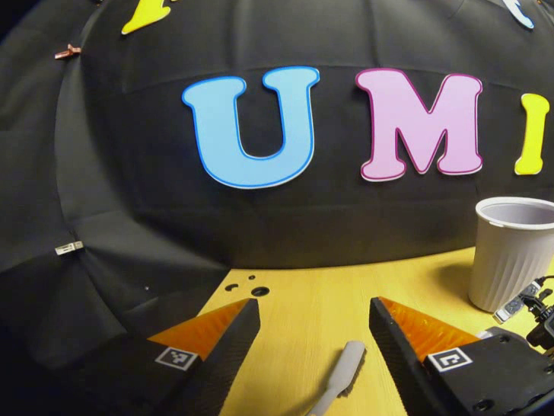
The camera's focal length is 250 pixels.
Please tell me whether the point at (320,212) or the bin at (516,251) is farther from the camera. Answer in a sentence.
The more distant is the point at (320,212).
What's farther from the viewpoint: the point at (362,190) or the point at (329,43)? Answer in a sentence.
The point at (362,190), it's more distant.
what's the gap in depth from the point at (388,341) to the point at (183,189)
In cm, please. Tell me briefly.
Just about 50.6 centimeters.
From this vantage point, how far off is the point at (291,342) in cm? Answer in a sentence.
The point at (291,342) sits about 44.3 centimeters away.
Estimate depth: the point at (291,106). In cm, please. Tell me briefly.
47.2 centimeters from the camera.
